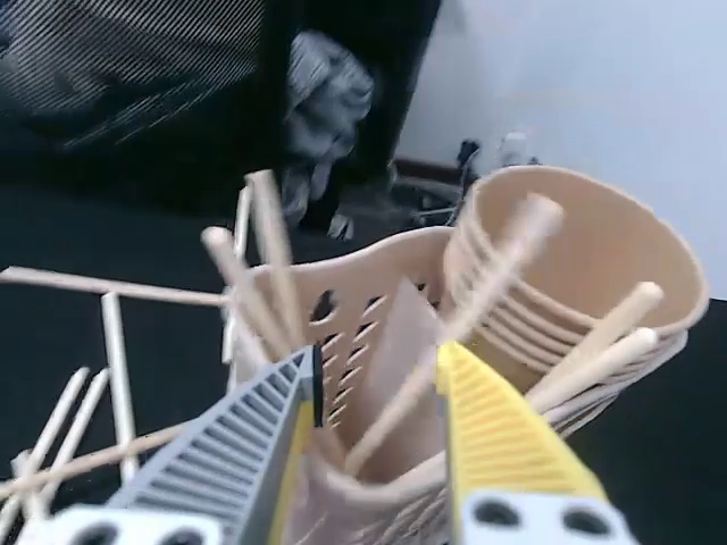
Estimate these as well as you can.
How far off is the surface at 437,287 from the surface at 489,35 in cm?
Around 137.9cm.
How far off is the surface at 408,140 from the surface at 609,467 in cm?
Around 139.8cm.
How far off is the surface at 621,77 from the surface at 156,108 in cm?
Around 90.9cm.
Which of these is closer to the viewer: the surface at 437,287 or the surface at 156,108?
The surface at 437,287.
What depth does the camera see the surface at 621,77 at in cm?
Around 103.5cm.
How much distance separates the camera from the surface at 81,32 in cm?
Around 51.0cm.
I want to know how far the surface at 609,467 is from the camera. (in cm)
Around 31.9cm.
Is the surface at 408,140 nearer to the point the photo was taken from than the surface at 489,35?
No.
